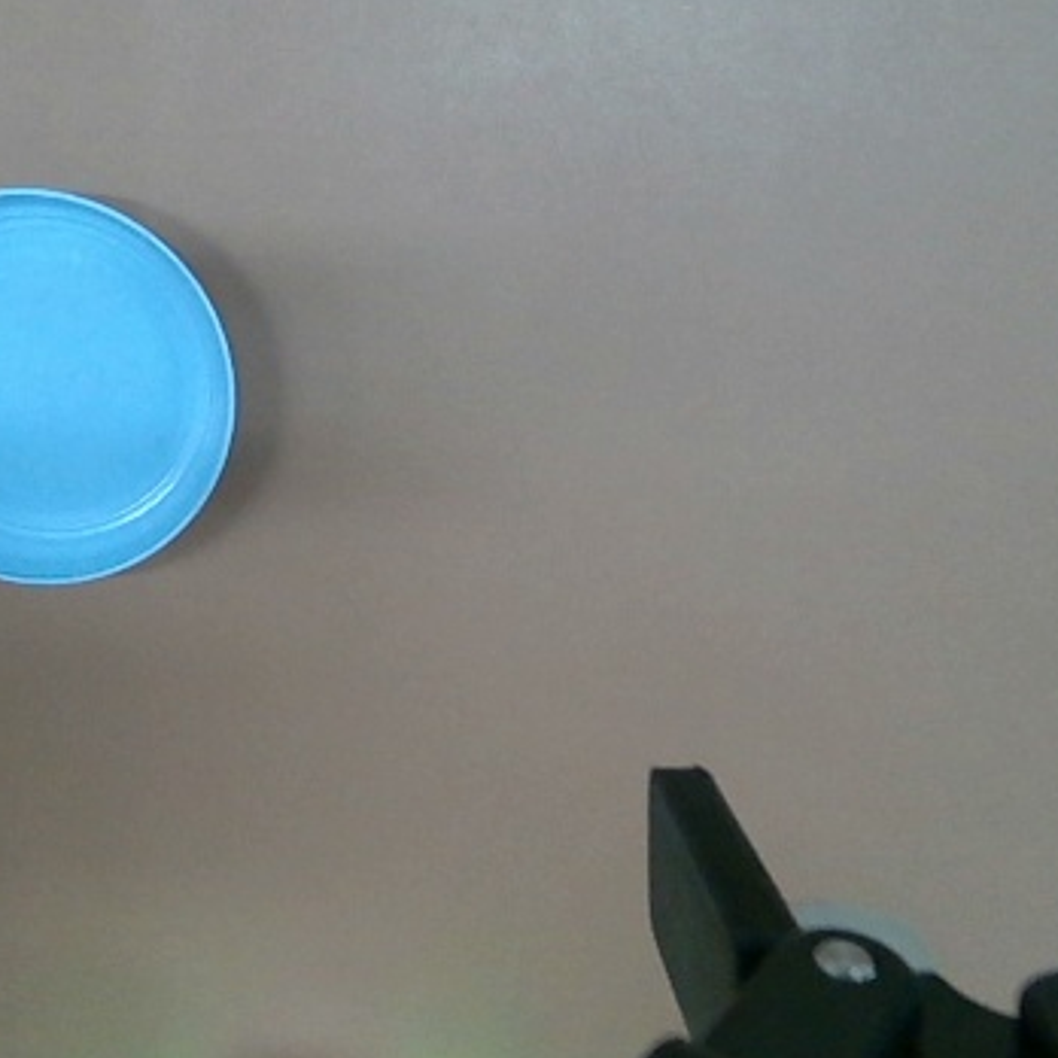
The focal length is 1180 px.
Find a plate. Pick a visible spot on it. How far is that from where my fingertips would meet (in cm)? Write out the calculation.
Where the fingertips would meet: at (303, 792), depth ≈ 16.4 cm
Plate: at (31, 357), depth ≈ 58.3 cm
Forward = object depth − fingertip depth = 58.3 − 16.4 = 41.9 cm
Right of the fingertips ≈ -16.2 cm
Down from the fingertips ≈ -6.3 cm
Distance = √(forward² + right² + down²) = √(41.9² + (-16.2)² + (-6.3)²) = 45.4 cm
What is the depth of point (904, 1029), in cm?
9.6
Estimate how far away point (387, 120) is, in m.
0.562
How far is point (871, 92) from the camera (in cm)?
55.3
